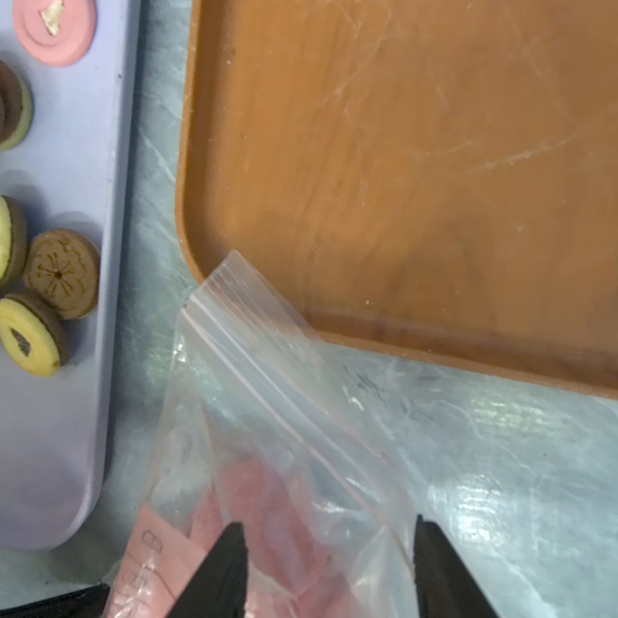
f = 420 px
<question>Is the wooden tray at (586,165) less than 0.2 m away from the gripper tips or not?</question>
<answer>Yep</answer>
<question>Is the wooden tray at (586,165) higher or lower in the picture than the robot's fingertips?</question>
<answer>Higher</answer>
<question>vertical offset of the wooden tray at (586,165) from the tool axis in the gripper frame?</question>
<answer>0.065 m up</answer>
